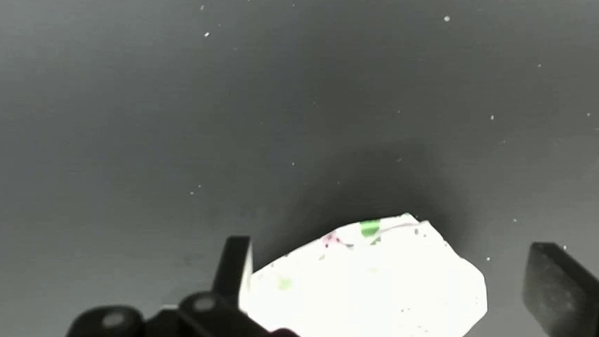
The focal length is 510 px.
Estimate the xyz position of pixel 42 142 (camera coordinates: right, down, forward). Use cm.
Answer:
(-15.2, -1.5, 30.2)

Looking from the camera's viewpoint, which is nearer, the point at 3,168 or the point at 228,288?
the point at 228,288

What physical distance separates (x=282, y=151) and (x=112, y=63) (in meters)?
0.104

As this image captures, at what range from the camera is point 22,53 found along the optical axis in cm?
27.9

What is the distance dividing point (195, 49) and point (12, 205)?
0.534ft

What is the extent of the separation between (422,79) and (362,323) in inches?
6.34

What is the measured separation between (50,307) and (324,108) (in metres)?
0.247

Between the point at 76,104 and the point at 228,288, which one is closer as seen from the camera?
the point at 228,288

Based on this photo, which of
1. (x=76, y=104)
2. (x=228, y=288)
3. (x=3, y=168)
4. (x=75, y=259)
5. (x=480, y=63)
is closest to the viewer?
(x=228, y=288)

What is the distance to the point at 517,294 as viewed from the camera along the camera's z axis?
333 millimetres

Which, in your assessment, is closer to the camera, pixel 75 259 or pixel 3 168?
pixel 3 168

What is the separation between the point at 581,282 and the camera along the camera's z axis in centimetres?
13.0

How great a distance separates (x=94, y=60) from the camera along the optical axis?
279mm

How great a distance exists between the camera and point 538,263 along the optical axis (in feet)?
0.497

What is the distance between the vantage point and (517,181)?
0.297 m

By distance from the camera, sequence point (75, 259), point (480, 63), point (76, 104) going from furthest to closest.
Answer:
point (75, 259), point (76, 104), point (480, 63)

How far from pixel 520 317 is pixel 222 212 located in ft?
0.695

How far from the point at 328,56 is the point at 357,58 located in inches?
0.60

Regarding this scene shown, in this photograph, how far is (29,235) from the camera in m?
0.334

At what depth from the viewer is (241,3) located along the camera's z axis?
0.262 meters

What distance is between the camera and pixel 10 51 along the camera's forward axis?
0.280 metres

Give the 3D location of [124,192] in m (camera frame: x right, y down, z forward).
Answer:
(-0.108, 0.015, 0.315)

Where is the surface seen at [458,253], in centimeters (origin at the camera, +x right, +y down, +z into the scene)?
(10.0, 5.4, 32.1)
